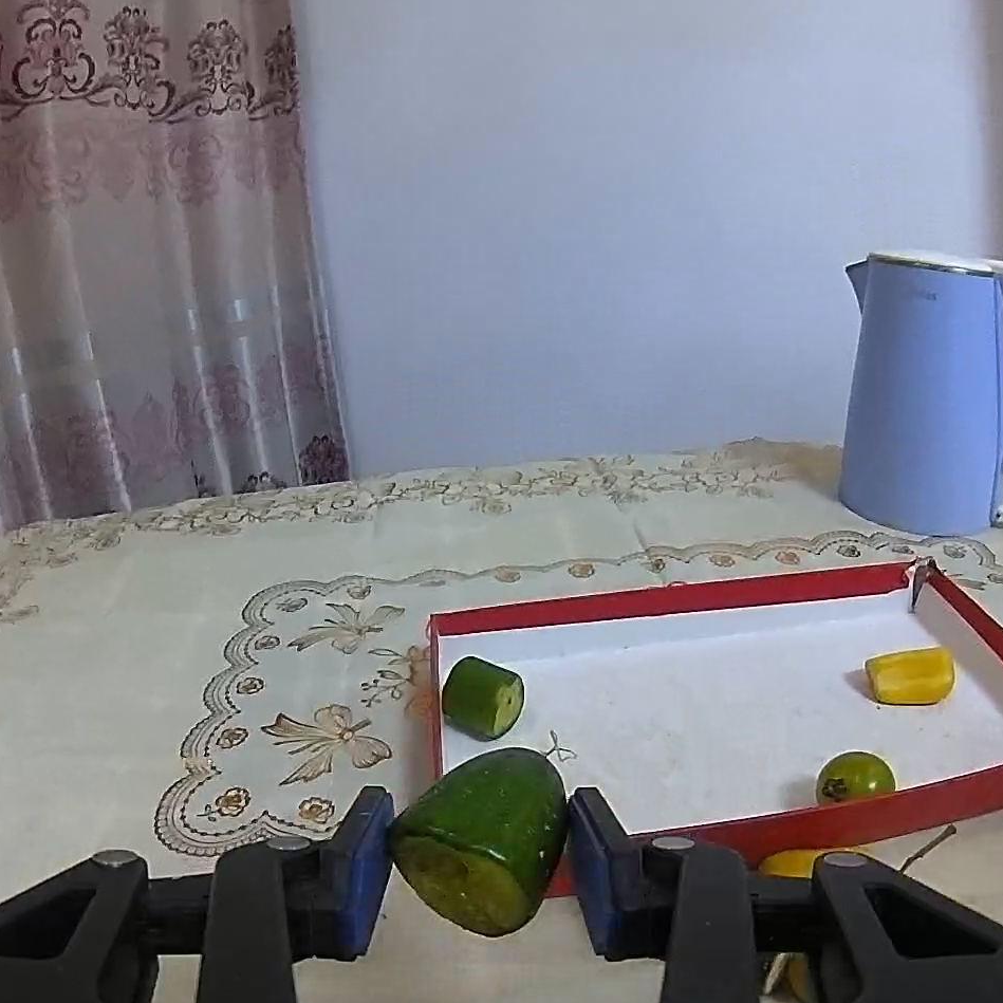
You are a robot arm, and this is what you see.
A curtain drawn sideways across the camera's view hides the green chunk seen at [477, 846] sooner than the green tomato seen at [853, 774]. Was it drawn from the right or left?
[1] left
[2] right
1
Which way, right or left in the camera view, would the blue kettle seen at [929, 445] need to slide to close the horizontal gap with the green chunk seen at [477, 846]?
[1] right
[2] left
2
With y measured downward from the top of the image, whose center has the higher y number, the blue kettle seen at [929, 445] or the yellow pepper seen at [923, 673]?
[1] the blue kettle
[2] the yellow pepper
2
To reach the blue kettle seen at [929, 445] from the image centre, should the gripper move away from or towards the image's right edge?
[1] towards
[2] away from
1
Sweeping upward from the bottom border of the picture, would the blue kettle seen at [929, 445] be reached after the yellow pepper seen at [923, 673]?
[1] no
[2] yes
2
